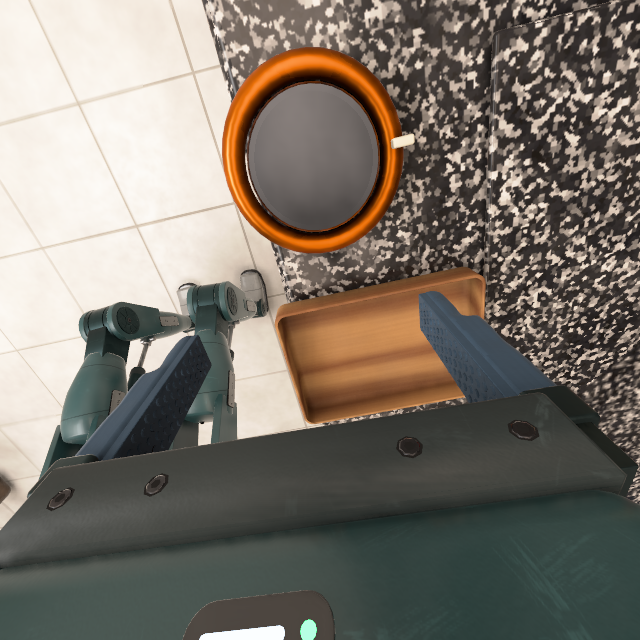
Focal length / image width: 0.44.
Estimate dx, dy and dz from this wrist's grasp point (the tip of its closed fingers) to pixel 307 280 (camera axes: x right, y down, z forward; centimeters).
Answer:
(-0.6, -4.1, 11.7)

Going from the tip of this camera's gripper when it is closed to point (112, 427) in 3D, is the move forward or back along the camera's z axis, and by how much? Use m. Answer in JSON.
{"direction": "back", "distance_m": 0.055}

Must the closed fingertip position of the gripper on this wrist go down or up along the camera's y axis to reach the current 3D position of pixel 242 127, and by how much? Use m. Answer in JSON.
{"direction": "up", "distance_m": 0.132}

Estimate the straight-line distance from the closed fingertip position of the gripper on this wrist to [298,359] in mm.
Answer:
155

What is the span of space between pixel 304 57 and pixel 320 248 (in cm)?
11.5

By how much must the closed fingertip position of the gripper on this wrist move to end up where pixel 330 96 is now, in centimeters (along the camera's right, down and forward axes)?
(1.2, -14.3, 3.1)

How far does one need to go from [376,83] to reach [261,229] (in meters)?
0.12

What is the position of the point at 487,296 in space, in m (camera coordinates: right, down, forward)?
(0.153, -0.022, 0.273)

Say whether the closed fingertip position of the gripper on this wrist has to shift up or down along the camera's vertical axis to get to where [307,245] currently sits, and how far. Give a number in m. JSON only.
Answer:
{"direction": "up", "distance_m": 0.063}

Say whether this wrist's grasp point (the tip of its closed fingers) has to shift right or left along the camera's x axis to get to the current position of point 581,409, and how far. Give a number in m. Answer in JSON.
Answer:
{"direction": "right", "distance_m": 0.066}

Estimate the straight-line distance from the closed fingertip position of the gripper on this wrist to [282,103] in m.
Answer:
0.14

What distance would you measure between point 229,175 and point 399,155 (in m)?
0.12

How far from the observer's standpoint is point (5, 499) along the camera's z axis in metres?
1.77

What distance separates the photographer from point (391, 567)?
0.04m

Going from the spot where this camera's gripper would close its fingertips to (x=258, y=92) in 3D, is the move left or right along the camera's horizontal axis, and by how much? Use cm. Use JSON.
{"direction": "left", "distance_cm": 3.3}

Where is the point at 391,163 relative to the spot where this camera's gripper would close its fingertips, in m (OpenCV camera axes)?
(0.055, -0.114, 0.054)

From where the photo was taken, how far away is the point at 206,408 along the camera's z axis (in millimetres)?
594

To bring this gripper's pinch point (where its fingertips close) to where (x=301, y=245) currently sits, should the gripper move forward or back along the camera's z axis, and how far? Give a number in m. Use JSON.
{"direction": "forward", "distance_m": 0.077}

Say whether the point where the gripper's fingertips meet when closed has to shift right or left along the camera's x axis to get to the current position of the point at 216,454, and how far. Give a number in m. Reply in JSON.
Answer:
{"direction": "left", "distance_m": 0.017}

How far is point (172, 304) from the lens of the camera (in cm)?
125.1
